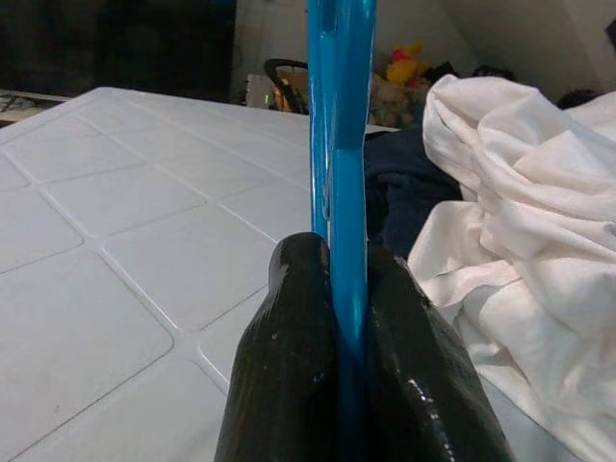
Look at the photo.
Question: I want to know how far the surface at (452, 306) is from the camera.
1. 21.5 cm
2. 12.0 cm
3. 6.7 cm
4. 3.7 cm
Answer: 1

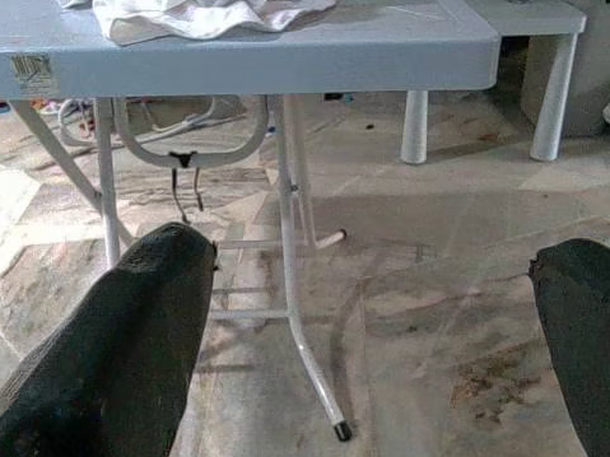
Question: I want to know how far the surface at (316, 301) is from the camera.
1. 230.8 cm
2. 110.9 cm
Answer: 2

